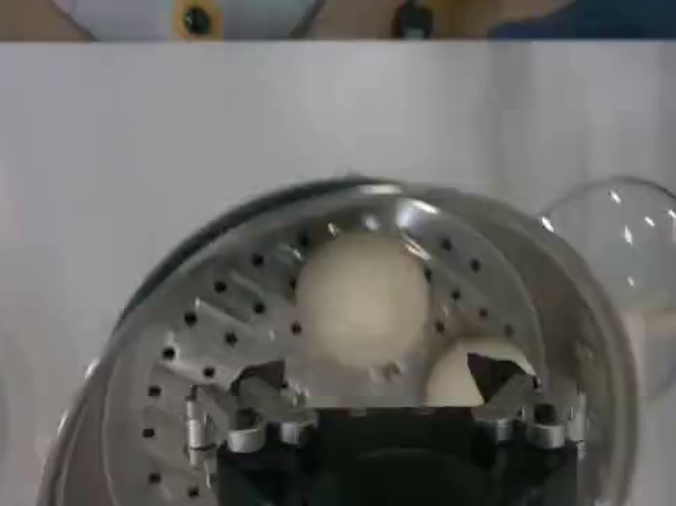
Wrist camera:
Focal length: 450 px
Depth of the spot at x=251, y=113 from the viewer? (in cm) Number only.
39
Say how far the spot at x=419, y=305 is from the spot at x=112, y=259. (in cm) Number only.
27
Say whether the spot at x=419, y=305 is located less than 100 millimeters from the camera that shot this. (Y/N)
N
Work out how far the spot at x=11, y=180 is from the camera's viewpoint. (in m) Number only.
0.35
